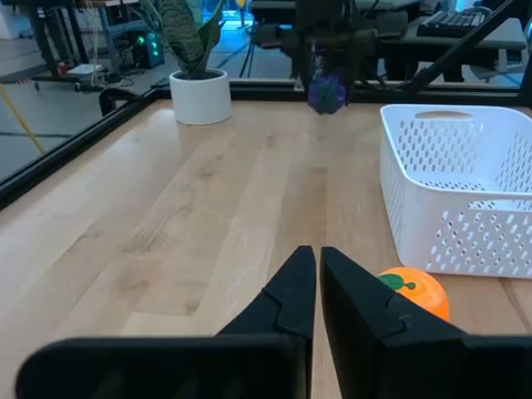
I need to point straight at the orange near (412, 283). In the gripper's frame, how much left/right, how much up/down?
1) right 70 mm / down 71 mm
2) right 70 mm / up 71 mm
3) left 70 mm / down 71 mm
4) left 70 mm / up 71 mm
1
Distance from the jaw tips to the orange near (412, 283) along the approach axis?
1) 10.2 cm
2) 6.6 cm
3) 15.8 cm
1
